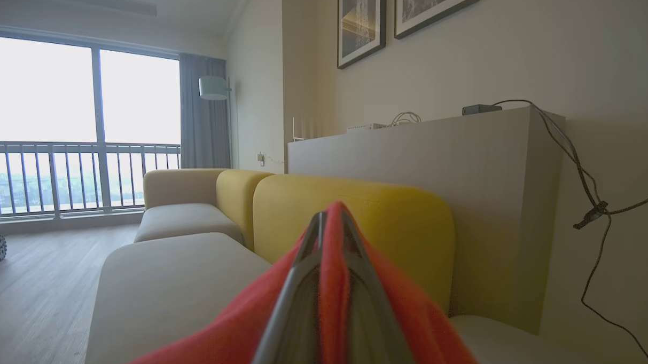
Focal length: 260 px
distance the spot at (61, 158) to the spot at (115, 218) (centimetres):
69.3
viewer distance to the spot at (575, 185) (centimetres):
67.6
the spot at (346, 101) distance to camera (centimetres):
153.8
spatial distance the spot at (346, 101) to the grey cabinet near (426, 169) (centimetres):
85.6
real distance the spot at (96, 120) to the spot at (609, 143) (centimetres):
340.3
